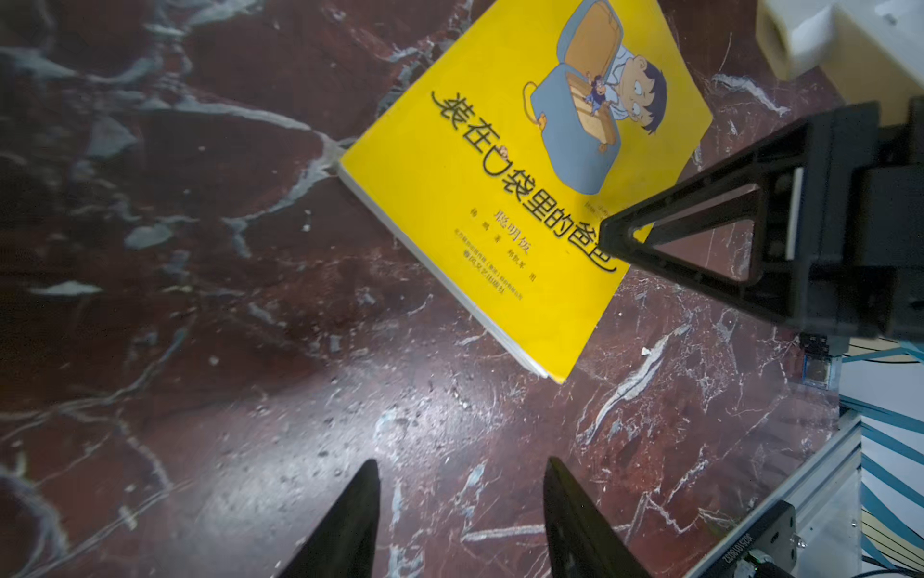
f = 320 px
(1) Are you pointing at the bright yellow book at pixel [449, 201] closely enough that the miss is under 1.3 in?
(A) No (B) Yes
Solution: A
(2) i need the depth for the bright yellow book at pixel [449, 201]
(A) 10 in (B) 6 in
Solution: B
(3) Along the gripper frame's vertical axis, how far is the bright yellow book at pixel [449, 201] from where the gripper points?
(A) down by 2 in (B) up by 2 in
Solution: B
